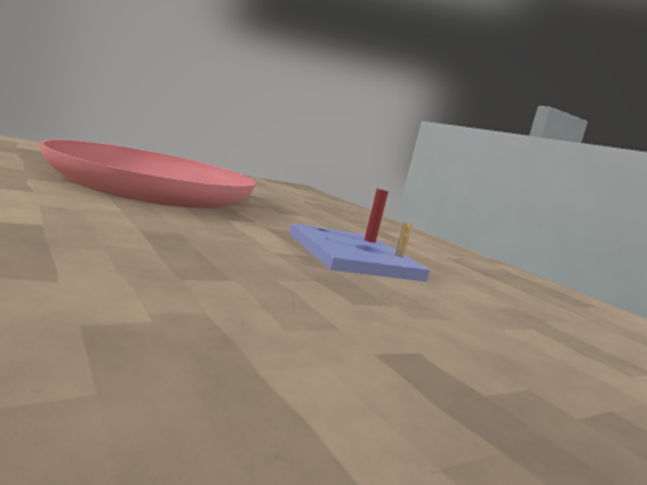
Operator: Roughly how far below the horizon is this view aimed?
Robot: approximately 11 deg
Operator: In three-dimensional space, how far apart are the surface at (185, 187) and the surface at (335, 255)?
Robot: approximately 17.2 centimetres
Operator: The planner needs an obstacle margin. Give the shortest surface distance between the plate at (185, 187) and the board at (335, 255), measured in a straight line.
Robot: approximately 7.2 centimetres
